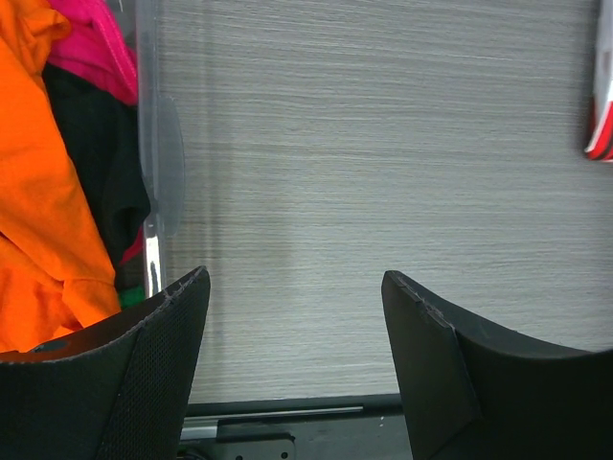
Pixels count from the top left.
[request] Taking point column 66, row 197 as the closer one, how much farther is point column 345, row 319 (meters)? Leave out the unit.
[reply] 0.116
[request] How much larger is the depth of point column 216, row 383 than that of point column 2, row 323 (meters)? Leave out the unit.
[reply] 0.085
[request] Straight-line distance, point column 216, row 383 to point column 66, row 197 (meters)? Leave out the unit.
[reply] 0.198
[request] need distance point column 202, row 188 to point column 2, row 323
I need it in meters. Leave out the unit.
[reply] 0.170
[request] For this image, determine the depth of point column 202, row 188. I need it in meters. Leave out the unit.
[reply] 0.329
